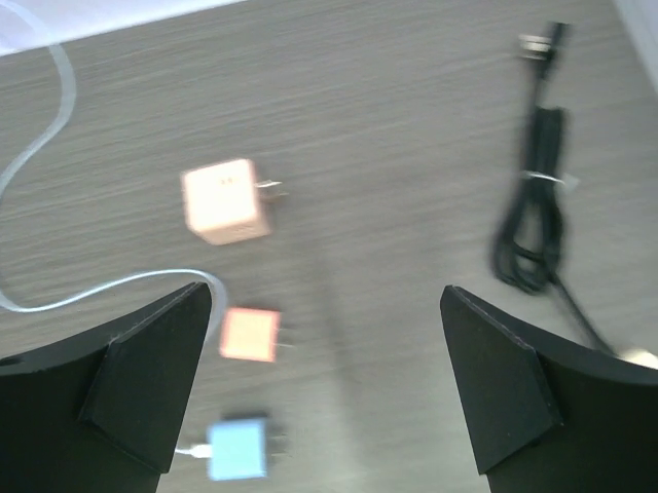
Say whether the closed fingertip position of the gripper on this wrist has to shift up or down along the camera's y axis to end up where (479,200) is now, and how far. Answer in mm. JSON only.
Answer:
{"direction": "up", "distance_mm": 60}

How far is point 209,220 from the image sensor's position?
33.0 cm

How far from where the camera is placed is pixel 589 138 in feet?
1.230

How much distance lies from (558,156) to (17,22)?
0.581 m

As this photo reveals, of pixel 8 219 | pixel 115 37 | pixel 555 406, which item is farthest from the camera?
pixel 115 37

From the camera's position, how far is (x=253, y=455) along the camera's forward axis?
306mm

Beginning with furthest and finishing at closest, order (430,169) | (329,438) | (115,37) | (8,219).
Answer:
1. (115,37)
2. (8,219)
3. (430,169)
4. (329,438)

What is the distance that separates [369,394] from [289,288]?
0.377ft

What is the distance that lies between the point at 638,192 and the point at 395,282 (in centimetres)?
23.4

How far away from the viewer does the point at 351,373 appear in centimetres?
34.1

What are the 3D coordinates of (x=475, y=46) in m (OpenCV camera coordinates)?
(0.150, -0.207, 0.413)

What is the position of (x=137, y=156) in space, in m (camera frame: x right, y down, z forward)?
(-0.201, -0.093, 0.416)

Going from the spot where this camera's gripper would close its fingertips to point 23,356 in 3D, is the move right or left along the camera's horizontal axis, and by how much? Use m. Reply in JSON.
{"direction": "left", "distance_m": 0.057}

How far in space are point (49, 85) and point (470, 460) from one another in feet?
1.874

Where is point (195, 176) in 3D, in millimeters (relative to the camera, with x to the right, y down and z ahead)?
(-114, -59, 340)

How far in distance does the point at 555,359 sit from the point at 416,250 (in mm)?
288

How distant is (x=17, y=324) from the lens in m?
0.380

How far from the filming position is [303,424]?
0.334 m

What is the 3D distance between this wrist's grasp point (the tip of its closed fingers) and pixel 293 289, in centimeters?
21.8

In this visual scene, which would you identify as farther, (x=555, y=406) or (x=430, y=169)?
(x=430, y=169)

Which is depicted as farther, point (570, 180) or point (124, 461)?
point (570, 180)

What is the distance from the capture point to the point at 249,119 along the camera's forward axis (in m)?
0.415

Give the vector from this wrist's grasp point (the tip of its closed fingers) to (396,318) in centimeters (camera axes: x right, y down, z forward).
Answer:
(6.0, 4.5, 20.0)

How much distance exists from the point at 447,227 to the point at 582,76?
208mm

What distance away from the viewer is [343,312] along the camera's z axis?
355 millimetres

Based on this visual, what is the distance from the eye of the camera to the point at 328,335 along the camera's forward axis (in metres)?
0.351
